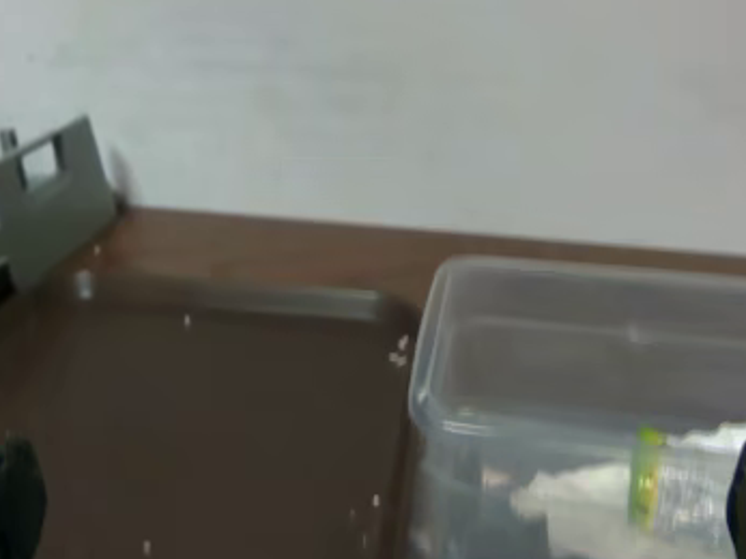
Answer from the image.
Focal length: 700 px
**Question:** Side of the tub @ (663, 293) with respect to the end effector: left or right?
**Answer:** right

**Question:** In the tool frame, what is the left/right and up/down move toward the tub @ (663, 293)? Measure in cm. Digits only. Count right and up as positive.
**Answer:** 13.8, -9.1

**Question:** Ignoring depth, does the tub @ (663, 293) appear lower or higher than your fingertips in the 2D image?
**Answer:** higher

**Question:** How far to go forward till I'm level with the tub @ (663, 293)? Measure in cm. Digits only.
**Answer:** 22.8

